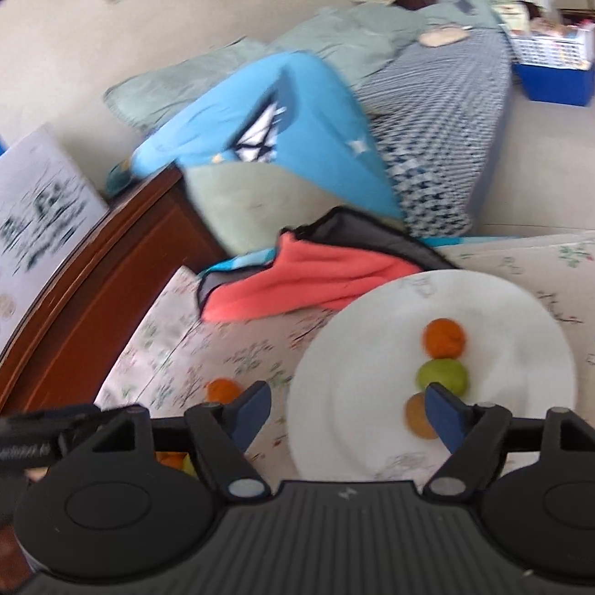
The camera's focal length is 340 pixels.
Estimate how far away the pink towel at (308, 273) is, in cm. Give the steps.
True span ~ 6.8 cm
Endpoints: (305, 240), (312, 306)
Span in the image = sqrt((312 - 305)**2 + (306 - 240)**2) = 66 px
Distance from the camera = focal length * true span / span in the image = 340 * 6.8 / 66 = 35.0 cm
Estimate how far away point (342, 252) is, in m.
0.329
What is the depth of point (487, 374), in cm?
21.5
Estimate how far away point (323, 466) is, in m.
0.212
